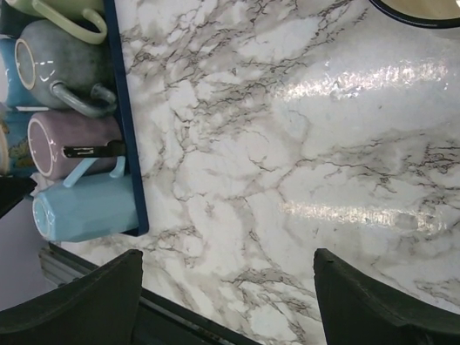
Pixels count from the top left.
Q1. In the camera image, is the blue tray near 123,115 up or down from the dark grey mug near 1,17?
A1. down

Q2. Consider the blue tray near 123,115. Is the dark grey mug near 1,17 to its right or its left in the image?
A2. left

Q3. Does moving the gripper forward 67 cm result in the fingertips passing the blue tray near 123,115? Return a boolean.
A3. True

